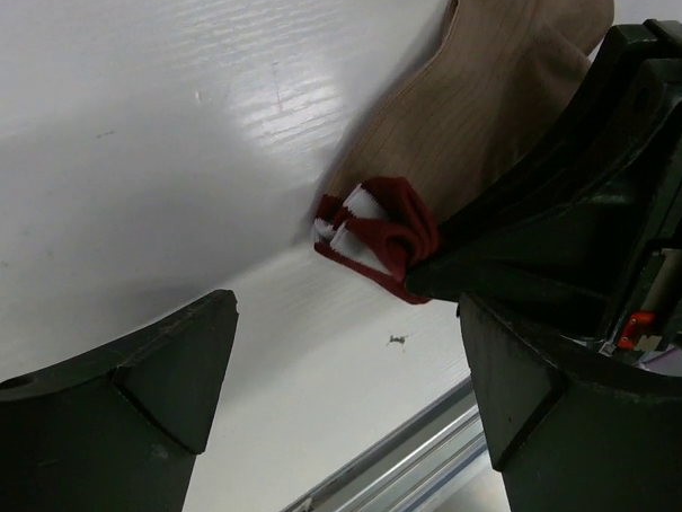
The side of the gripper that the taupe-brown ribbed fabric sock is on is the right.
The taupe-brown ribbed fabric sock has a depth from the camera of 7.3 inches.
